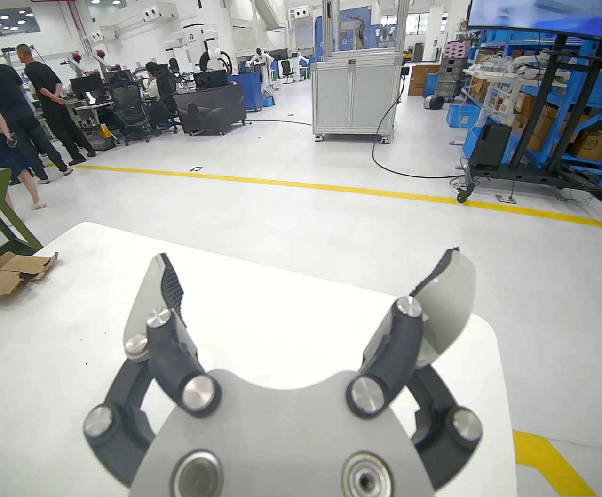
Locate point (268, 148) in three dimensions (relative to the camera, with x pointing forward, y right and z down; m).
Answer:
(2.739, -0.331, -1.102)

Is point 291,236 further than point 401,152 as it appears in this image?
No

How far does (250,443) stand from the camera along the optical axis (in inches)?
1.90

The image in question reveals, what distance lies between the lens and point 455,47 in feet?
12.541

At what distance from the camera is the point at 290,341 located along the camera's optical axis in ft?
1.074

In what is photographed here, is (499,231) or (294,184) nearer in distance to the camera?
(499,231)

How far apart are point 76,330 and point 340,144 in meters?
2.854

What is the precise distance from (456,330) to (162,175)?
280.1 cm

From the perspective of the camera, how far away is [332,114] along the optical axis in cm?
258.2

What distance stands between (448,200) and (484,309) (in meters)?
0.972

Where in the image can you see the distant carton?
(23, 274)

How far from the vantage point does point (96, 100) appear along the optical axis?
230.7cm

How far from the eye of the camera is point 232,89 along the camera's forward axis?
249.7cm

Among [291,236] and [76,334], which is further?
[291,236]

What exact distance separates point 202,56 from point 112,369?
270.3 centimetres

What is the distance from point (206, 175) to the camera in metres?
2.233

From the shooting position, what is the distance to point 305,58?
5.740m

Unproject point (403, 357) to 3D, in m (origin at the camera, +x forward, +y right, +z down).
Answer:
(0.062, 0.031, 0.034)
